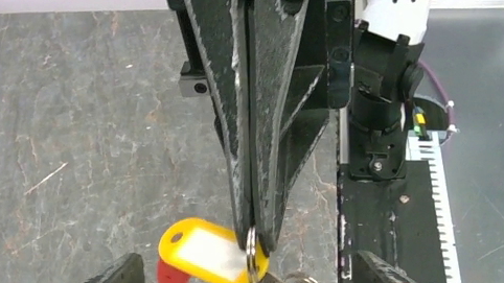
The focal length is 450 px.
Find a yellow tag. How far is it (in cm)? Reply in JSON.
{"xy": [200, 250], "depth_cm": 16.4}
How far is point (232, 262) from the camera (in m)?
0.16
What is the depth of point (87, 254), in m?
0.54
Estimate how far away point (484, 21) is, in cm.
71.7
